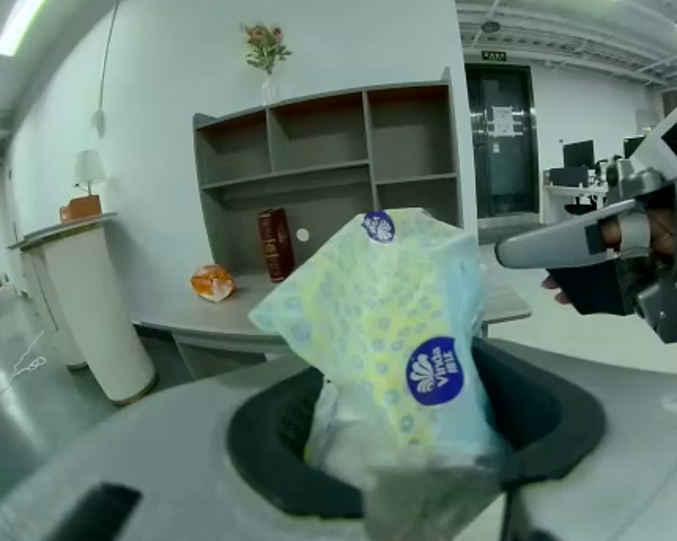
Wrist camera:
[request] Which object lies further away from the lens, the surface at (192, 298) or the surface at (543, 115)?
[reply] the surface at (543, 115)
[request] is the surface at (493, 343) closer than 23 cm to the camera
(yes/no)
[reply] yes
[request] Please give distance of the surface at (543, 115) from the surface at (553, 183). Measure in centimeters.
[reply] 104.9 cm
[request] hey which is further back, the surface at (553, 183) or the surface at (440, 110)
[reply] the surface at (553, 183)
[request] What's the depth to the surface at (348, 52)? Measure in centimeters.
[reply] 62.9 cm
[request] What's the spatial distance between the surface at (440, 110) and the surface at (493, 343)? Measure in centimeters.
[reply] 81.5 cm
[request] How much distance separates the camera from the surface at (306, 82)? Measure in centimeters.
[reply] 70.5 cm
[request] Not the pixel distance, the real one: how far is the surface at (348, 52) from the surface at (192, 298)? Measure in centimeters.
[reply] 97.9 cm
